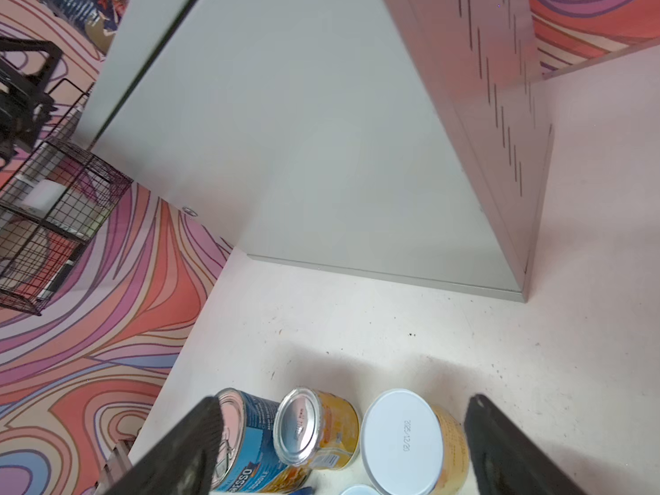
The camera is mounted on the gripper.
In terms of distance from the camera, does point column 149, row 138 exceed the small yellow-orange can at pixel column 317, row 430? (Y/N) Y
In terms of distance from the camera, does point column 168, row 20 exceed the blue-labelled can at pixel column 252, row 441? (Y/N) N
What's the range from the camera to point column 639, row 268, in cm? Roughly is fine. Around 24 centimetres.
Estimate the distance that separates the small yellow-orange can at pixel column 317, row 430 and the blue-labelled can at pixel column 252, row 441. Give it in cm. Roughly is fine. Somewhere around 7 centimetres.
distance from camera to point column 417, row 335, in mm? It's roughly 344 millimetres from the lens.
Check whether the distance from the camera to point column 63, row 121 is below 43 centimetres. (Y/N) N
